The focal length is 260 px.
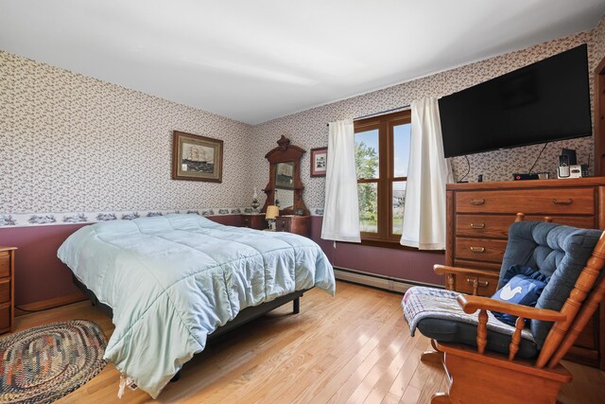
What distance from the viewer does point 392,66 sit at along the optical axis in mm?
2695

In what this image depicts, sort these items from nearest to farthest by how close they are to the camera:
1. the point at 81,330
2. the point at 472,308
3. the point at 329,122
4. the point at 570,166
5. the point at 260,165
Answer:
the point at 472,308
the point at 570,166
the point at 81,330
the point at 329,122
the point at 260,165

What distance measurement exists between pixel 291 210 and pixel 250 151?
4.78ft

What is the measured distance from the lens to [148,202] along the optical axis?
340cm

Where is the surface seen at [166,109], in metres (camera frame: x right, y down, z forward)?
(-1.90, -1.30, 3.58)

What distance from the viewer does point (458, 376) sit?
1188 mm

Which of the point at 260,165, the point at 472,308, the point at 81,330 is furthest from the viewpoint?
the point at 260,165

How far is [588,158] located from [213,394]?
325 centimetres

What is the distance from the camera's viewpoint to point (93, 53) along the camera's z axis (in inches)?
96.6

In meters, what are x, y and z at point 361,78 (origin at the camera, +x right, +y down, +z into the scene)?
(0.68, -1.43, 2.96)

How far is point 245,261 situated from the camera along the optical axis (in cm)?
181

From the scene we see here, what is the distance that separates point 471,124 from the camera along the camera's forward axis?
2.27 m

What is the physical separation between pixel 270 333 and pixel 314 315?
0.50 metres

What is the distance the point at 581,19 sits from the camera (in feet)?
6.52

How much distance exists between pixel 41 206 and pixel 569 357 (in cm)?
465

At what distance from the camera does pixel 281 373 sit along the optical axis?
1.63m

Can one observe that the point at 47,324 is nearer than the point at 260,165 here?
Yes

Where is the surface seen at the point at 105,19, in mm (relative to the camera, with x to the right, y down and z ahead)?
(-1539, -1425, 1996)

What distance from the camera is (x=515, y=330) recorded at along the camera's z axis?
107 cm

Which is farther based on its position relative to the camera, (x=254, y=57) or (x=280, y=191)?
(x=280, y=191)

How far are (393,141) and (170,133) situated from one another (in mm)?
3047

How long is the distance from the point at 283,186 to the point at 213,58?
2.11m

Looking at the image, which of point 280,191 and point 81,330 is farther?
point 280,191
